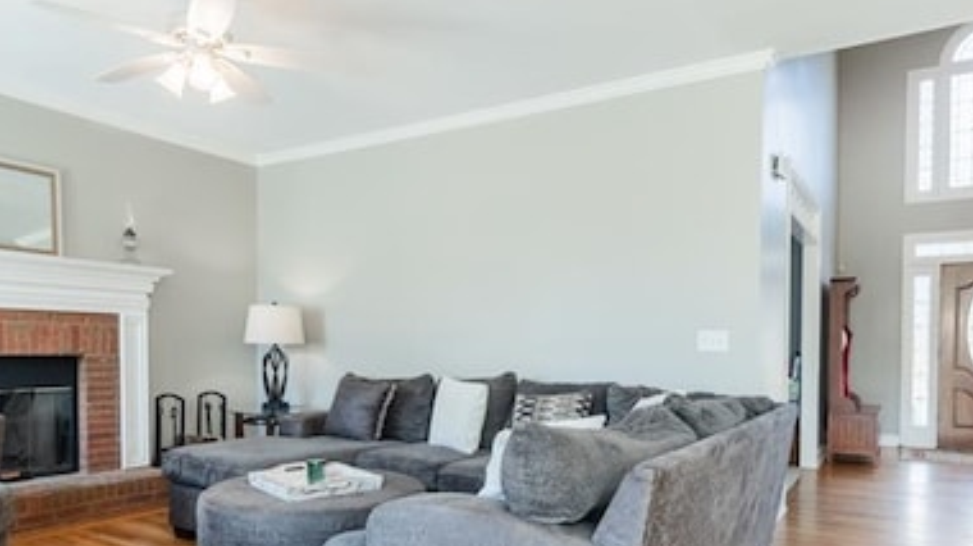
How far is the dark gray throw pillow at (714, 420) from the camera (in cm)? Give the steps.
Edges: (672, 411), (748, 411)
Real size ≈ 27.5 cm
Size in the image = 748 - 672 = 76 px
Focal length ≈ 690 px
Depth = focal length * real size / size in the image = 690 * 27.5 / 76 = 249.7 cm
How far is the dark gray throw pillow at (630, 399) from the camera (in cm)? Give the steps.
Edges: (605, 390), (665, 393)
Real size ≈ 33.4 cm
Size in the image = sqrt((665 - 605)^2 + (393 - 390)^2) = 60 px
Depth = focal length * real size / size in the image = 690 * 33.4 / 60 = 384.1 cm
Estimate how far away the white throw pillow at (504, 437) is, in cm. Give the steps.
Edges: (482, 498), (600, 415)
Real size ≈ 46.0 cm
Size in the image = sqrt((600 - 482)^2 + (498 - 415)^2) = 144 px
Depth = focal length * real size / size in the image = 690 * 46.0 / 144 = 220.4 cm
